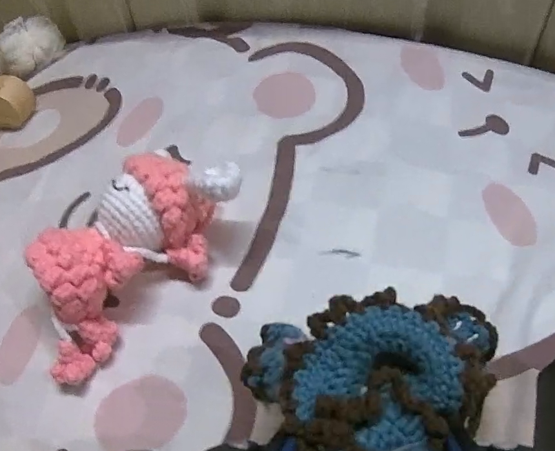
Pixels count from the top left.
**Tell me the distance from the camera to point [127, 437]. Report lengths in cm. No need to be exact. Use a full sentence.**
Judging by eye, point [127, 437] is 19 cm from the camera.

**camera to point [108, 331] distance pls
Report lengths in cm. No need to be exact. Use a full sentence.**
The depth at point [108, 331] is 21 cm.

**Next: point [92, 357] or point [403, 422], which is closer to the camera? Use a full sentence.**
Of point [403, 422] and point [92, 357], the one nearer the lens is point [403, 422].

